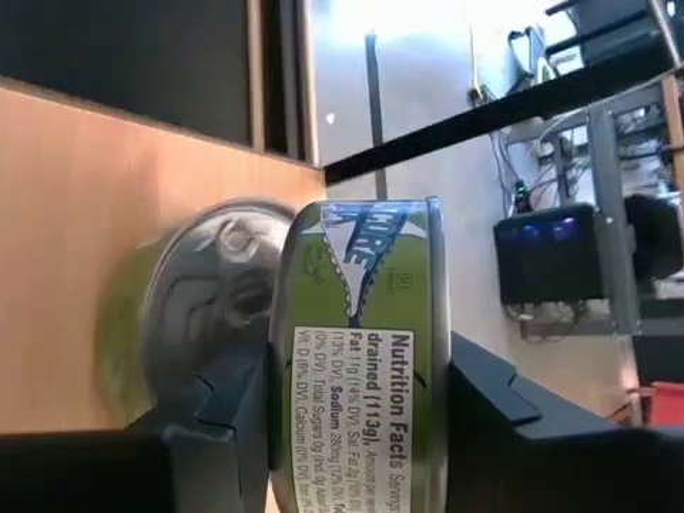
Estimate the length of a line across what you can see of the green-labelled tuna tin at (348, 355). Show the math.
Real size ≈ 3.1 cm
Edge pixels: (275, 355), (449, 355)
Apparent size = 449 − 275 = 174 px
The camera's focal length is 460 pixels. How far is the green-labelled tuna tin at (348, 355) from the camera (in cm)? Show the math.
Depth = focal length × real size / apparent size = 460 × 3.1 / 174 = 8.2 cm
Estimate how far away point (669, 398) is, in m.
3.332
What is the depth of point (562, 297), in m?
2.245
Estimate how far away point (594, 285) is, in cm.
215.9
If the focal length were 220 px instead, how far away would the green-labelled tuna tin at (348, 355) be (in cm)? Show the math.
Depth = focal length × real size / apparent size = 220 × 3.1 / 174 = 3.9 cm
